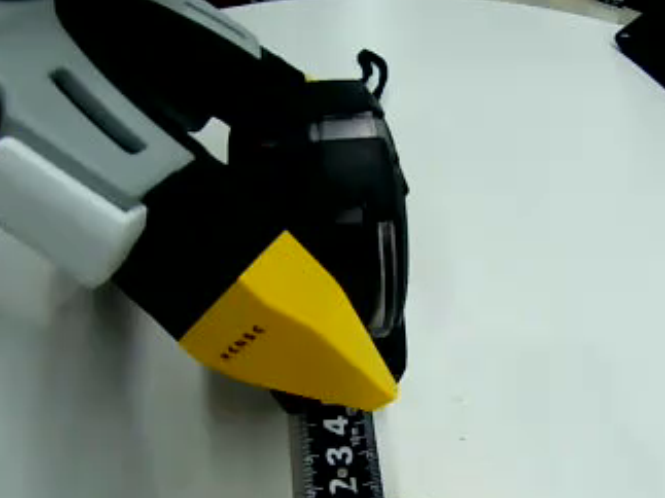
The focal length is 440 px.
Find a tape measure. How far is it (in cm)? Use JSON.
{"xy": [334, 445], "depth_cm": 12.0}
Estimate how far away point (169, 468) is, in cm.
13.4
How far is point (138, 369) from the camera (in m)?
0.156
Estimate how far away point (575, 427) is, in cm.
13.7
